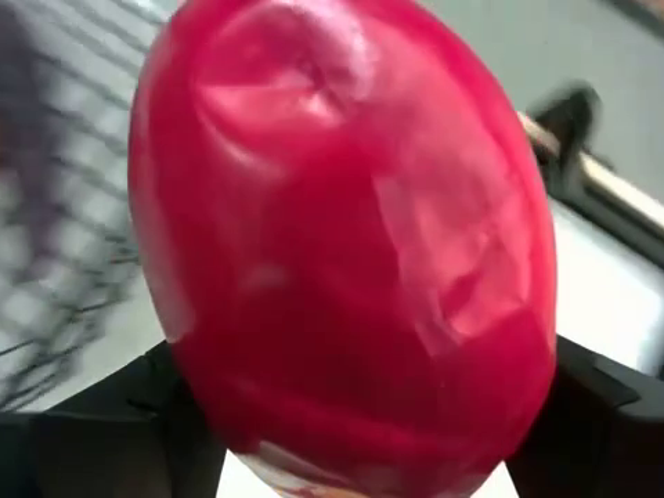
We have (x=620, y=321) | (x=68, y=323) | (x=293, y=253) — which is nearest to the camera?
(x=293, y=253)

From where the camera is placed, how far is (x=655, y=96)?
4.205ft

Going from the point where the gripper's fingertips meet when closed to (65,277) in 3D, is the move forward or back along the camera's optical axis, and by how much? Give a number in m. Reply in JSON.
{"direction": "forward", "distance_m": 0.167}

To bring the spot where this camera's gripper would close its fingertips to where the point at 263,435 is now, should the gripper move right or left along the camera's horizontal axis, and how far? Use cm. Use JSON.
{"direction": "left", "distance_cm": 1.8}

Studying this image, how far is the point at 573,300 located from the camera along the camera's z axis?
1.012 ft

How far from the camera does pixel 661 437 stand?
54 mm

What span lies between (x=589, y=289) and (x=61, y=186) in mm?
356

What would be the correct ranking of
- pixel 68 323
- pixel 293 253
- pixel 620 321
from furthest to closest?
pixel 620 321, pixel 68 323, pixel 293 253

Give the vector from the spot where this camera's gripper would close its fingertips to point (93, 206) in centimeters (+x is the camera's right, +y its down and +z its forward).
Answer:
(-16.0, -4.5, 17.5)

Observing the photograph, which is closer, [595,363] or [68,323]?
[595,363]

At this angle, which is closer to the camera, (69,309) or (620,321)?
(69,309)

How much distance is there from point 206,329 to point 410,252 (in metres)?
0.029

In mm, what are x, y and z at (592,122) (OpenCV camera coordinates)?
(165, -80, 287)

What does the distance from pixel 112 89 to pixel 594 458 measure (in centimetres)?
32.5

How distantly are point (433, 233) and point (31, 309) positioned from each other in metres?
0.293

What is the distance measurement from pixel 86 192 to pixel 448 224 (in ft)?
0.940

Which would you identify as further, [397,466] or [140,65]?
[140,65]

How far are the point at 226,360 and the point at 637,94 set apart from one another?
1.563m

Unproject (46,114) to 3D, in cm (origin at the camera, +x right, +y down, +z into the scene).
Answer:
(-18.6, -8.8, 28.9)

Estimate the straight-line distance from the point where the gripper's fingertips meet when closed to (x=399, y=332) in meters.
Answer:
0.054

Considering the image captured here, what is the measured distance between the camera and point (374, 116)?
56 mm

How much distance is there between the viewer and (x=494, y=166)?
0.197 feet

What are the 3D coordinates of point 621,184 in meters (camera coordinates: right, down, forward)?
(0.204, -0.045, 0.319)

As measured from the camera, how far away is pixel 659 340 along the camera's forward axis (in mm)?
310

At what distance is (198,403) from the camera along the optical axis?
0.231 feet

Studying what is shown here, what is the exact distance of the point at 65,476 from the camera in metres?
0.042

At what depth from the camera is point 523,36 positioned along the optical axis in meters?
1.267
